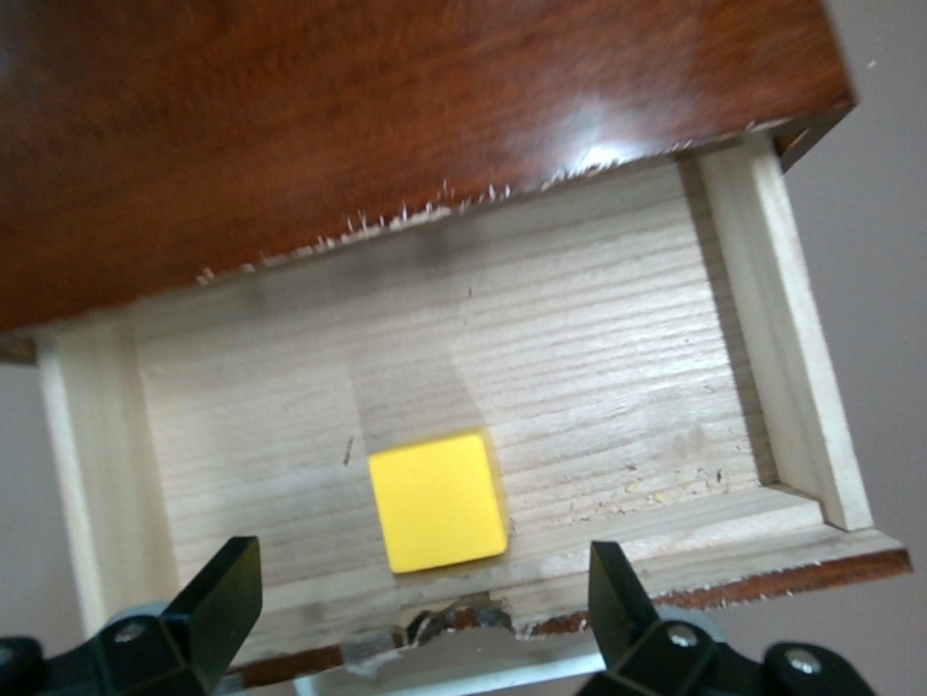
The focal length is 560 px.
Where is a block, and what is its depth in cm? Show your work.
Position in the image: (433, 502)
Edge pixels: (427, 440), (453, 564)
Span in pixels = sqrt((453 - 427)^2 + (564 - 440)^2) = 127 px
Physical span: about 5.1 cm
Depth = focal length * physical span / span in pixels = 560 * 5.1 / 127 = 22.5 cm
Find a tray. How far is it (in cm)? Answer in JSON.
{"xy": [610, 379], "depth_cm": 27.2}
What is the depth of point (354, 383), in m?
0.284
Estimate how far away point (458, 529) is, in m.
0.227
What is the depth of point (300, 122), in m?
0.206
